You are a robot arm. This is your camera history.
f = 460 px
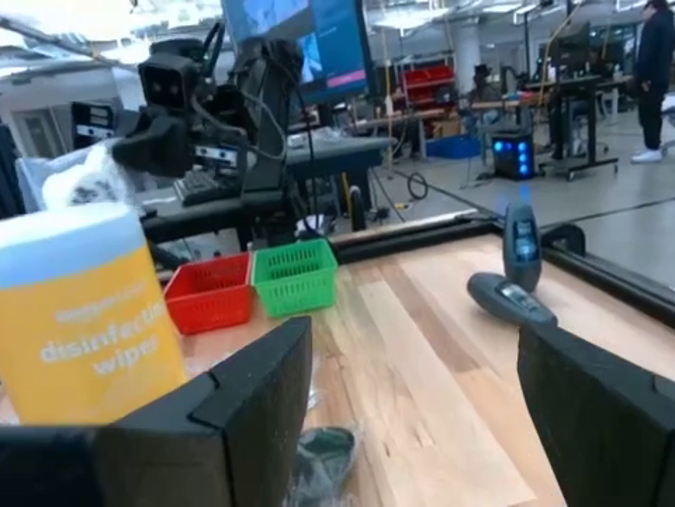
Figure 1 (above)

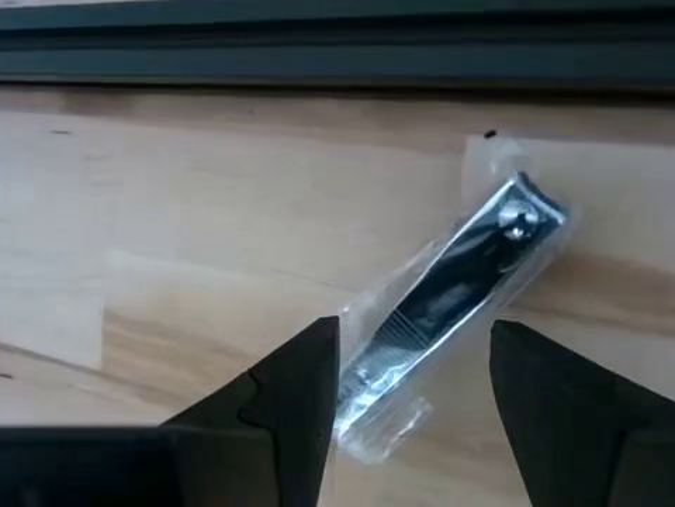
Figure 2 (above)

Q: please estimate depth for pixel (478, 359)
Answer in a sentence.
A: The scene depth at pixel (478, 359) is 11.3 centimetres.
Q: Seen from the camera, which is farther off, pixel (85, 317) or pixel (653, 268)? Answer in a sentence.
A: Of pixel (85, 317) and pixel (653, 268), the one with the larger depth is pixel (85, 317).
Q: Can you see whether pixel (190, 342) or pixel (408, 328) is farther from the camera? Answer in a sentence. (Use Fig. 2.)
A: Out of pixel (190, 342) and pixel (408, 328), the one further from the camera is pixel (190, 342).
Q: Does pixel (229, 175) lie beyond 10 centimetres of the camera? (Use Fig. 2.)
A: Yes
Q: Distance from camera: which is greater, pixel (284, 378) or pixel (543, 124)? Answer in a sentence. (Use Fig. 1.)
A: Of pixel (284, 378) and pixel (543, 124), the one farther from the camera is pixel (543, 124).
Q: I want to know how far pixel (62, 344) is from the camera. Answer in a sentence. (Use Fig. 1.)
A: By my estimate, pixel (62, 344) is 28.5 centimetres from the camera.
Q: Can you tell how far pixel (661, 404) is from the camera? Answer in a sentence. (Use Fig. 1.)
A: Looking through the camera, pixel (661, 404) is about 6.1 centimetres away.
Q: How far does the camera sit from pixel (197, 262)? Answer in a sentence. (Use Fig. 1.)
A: The depth of pixel (197, 262) is 72.5 centimetres.
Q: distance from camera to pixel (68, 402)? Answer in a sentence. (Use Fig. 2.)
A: The depth of pixel (68, 402) is 17.6 centimetres.
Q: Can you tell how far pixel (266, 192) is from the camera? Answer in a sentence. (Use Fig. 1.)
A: The distance from the camera to pixel (266, 192) is 71.7 centimetres.
